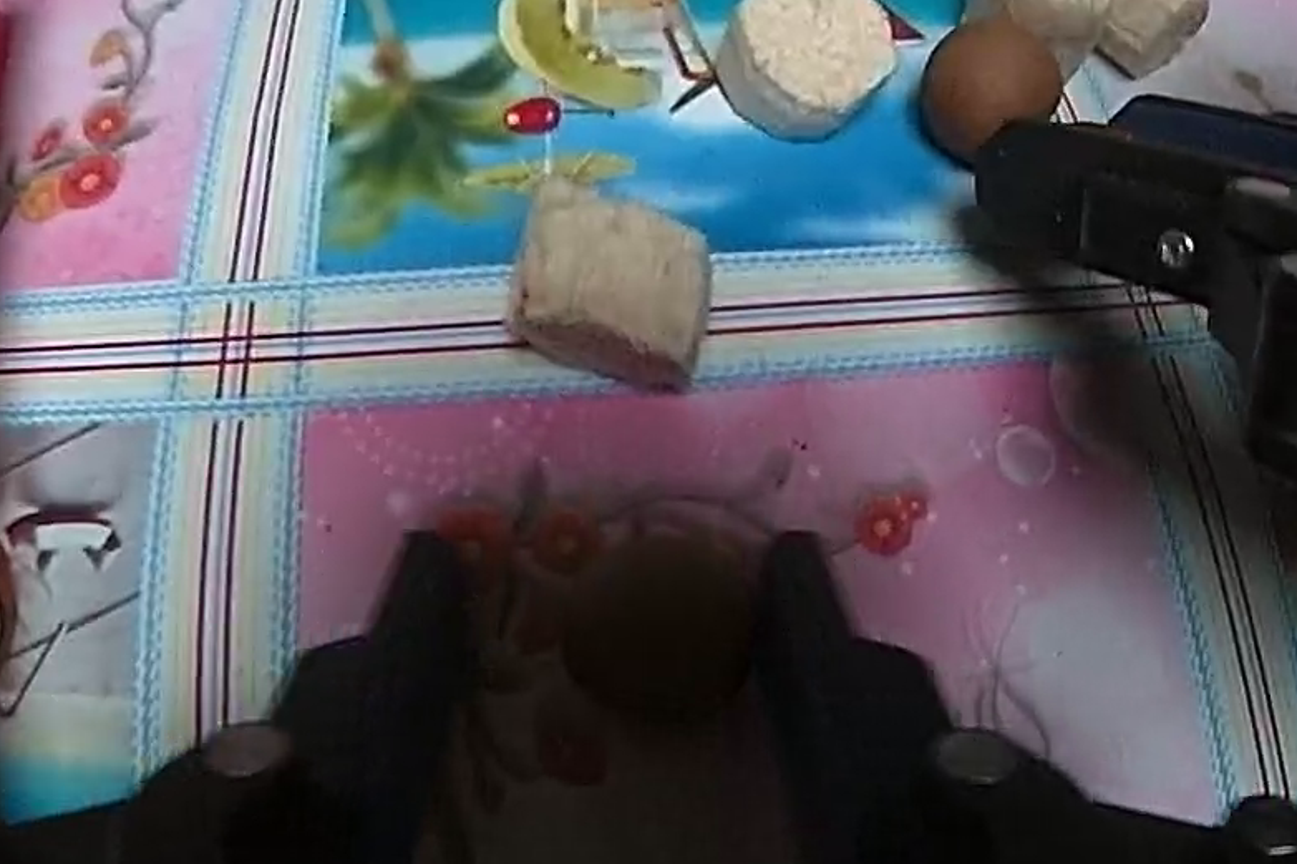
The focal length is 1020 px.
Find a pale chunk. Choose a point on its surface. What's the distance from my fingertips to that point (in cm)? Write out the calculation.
Where the fingertips would meet: pixel (601, 576), depth ≈ 13.1 cm
Pale chunk: pixel (611, 284), depth ≈ 12.6 cm
Forward = object depth - fingertip depth = 12.6 - 13.1 = -0.5 cm
Right of the fingertips ≈ 0.1 cm
Down from the fingertips ≈ -3.8 cm
Total distance = √(forward² + right² + down²) = √((-0.5)² + 0.1² + (-3.8)²) = 3.8 cm
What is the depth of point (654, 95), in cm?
17.2
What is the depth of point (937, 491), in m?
0.136
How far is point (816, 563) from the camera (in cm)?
11.0
